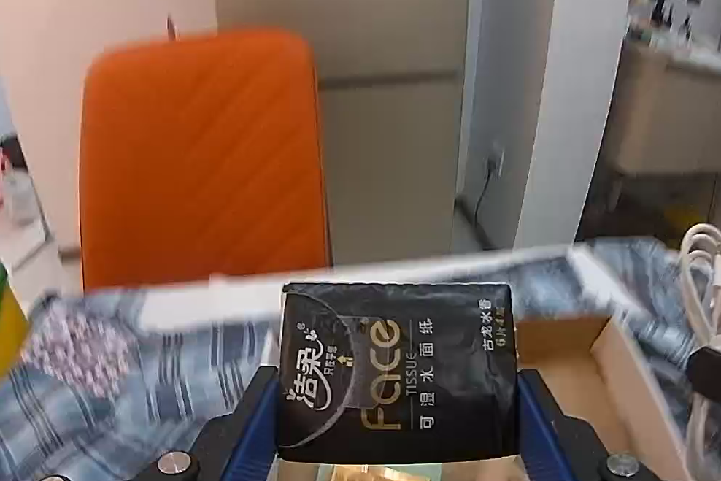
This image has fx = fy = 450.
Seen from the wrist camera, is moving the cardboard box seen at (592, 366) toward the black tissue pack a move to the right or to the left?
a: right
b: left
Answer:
b
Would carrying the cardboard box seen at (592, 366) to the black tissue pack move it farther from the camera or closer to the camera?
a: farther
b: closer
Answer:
b
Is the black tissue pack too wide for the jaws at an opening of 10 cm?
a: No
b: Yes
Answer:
a
